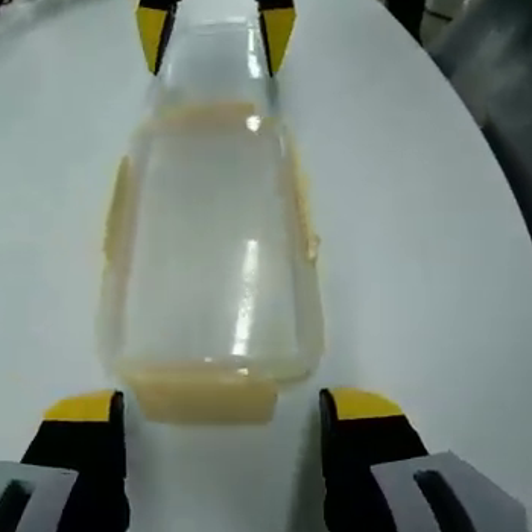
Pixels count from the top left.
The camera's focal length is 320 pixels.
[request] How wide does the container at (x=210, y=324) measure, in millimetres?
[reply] 121 mm.
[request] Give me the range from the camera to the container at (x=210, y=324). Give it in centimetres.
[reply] 16 cm.
